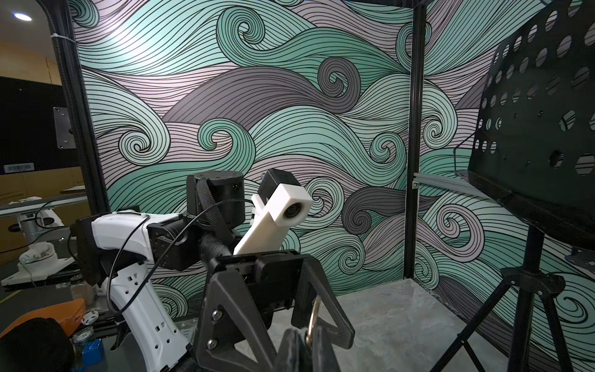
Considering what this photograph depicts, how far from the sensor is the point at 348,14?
0.687 m

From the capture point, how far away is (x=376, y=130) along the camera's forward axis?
2.563 feet

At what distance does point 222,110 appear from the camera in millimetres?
631

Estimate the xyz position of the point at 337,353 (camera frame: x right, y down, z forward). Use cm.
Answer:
(9.3, 42.3, 55.7)

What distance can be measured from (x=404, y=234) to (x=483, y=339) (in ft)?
1.242

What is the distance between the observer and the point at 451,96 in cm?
66.4

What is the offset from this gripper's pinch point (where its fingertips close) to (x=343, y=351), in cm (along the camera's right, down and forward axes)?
(10.5, 37.1, 46.7)

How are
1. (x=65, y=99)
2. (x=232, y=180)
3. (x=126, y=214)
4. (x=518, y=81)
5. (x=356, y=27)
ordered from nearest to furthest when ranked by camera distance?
1. (x=232, y=180)
2. (x=518, y=81)
3. (x=126, y=214)
4. (x=65, y=99)
5. (x=356, y=27)

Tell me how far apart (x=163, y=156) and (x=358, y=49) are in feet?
2.305

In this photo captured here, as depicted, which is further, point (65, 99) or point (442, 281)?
point (442, 281)

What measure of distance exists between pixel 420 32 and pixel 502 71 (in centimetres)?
47.9

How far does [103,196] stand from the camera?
581mm

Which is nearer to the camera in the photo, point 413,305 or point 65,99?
point 65,99

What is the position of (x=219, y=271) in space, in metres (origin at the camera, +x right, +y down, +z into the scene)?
(-0.071, 0.070, 0.177)

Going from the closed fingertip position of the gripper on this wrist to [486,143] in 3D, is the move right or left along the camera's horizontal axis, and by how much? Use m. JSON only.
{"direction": "right", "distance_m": 0.346}

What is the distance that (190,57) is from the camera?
0.583m

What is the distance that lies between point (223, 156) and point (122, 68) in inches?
12.62

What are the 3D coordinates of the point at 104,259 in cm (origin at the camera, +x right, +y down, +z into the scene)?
(-36.5, 13.1, 38.3)

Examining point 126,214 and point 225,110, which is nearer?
point 126,214

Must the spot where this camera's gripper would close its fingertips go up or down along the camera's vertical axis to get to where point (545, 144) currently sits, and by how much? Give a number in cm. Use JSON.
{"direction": "up", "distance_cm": 9.9}

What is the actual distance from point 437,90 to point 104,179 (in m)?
1.060

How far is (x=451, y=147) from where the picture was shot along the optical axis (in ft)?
2.232

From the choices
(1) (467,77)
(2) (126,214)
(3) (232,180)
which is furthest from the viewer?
(1) (467,77)

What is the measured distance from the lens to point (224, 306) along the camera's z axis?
0.517 feet

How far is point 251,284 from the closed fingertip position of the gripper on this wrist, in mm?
108

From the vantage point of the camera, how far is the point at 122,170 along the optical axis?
1.931 feet

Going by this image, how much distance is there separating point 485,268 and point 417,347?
28.5 centimetres
